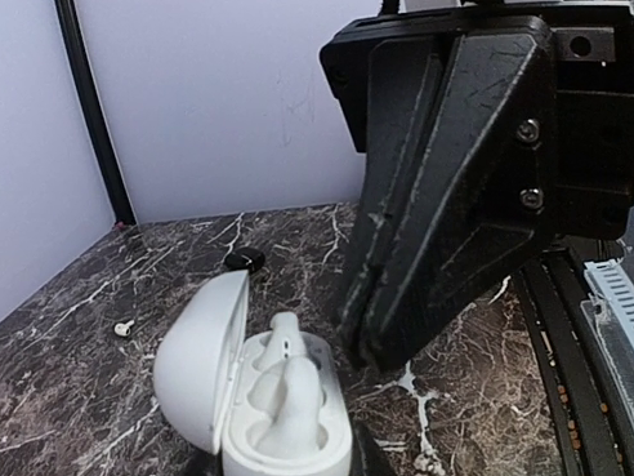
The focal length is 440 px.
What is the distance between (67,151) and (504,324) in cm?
80.5

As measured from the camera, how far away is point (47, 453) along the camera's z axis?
1.033 feet

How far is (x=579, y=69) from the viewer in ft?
0.335

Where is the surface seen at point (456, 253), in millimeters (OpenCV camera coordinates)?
(35, 4, 109)

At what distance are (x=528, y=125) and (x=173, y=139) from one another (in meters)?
0.827

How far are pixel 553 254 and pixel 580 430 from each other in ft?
0.800

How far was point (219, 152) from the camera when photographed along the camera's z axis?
0.825 m

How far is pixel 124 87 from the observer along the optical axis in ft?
2.624

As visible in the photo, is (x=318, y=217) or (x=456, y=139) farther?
(x=318, y=217)

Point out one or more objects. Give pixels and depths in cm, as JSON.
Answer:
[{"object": "white charging case", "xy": [285, 458], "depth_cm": 6.7}]

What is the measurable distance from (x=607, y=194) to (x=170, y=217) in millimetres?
902

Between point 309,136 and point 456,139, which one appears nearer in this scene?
point 456,139

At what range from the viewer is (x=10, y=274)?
61.2 cm

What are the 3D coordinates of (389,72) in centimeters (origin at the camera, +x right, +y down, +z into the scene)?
(1.9, -4.1, 10.6)

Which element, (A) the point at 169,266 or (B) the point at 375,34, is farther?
(A) the point at 169,266

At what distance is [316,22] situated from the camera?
67.9cm

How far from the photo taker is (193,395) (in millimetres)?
69

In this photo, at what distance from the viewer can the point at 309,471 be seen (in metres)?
0.065
